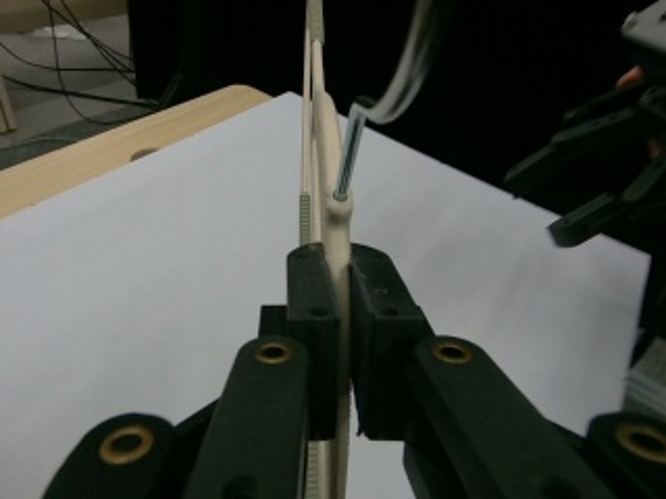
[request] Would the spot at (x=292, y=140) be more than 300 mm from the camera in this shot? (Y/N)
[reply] Y.
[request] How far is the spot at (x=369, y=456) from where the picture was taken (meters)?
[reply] 0.294
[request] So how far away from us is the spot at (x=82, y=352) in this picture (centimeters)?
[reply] 30.6
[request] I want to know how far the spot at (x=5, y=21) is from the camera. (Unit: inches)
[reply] 53.8
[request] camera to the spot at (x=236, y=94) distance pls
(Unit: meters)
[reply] 0.670
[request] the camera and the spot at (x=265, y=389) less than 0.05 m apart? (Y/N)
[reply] N.
